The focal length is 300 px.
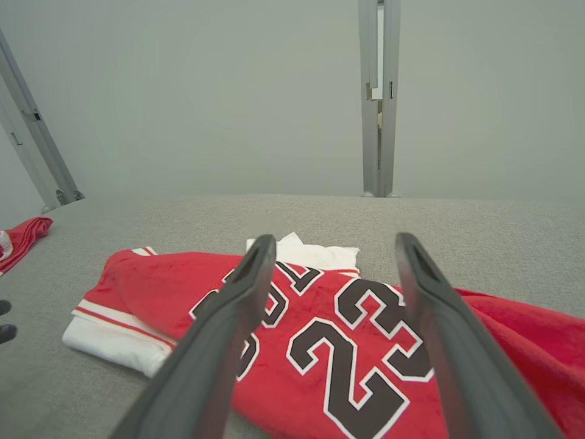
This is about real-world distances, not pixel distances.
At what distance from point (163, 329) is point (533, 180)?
0.75 meters

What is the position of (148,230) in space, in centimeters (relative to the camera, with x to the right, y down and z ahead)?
(-19.9, 1.6, 44.3)

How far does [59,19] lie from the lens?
78.7 cm

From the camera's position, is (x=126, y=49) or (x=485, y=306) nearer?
(x=485, y=306)

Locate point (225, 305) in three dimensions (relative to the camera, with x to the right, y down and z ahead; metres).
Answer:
(-0.017, 0.022, 0.079)

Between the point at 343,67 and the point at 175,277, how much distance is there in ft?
1.87

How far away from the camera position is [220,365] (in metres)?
0.07

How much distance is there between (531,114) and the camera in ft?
1.81

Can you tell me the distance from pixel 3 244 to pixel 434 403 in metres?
0.55

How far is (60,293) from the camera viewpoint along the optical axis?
0.35 meters

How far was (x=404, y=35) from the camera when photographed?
22.42 inches

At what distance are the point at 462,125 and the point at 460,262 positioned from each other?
0.45 meters

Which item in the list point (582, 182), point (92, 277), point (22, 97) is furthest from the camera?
point (22, 97)

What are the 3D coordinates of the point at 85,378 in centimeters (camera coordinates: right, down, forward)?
(-16.3, 12.5, 25.0)

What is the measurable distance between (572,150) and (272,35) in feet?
2.23

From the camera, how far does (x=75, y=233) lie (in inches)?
18.78

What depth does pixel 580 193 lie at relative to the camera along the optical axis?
0.58m

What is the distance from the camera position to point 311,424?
0.555ft

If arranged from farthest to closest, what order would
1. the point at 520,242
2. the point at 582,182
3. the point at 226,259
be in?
1. the point at 582,182
2. the point at 520,242
3. the point at 226,259

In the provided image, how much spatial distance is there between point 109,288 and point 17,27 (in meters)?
0.96

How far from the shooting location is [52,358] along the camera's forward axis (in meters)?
0.27

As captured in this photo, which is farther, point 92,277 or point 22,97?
point 22,97

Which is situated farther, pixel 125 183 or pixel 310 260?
pixel 125 183
